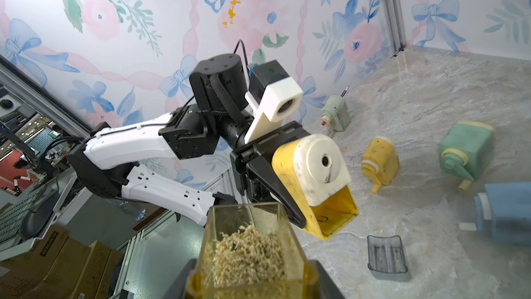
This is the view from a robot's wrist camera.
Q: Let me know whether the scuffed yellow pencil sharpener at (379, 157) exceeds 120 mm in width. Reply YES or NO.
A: NO
